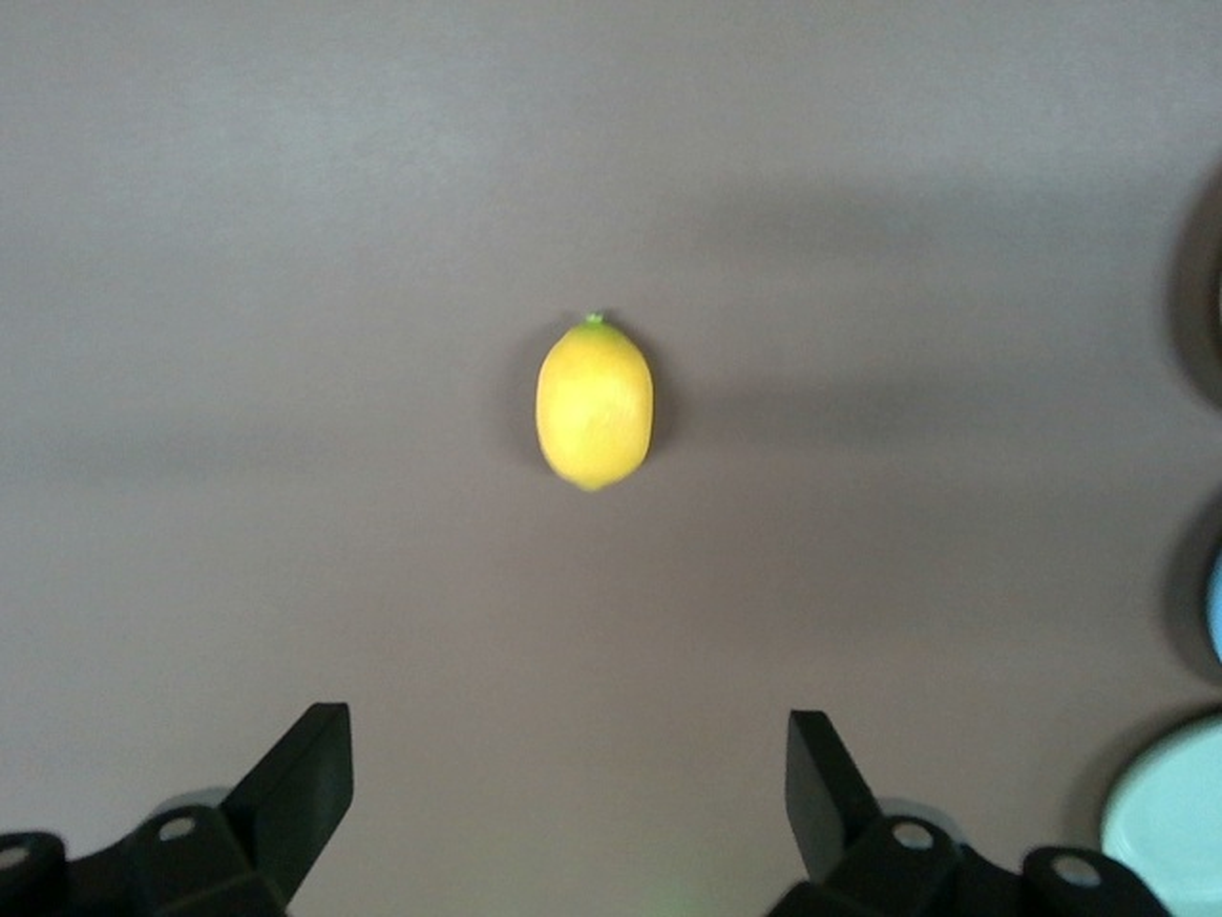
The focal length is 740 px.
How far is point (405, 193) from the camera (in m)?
0.392
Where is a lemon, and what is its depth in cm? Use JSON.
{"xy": [594, 404], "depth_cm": 37.6}
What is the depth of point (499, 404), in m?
0.435
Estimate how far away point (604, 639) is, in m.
0.494
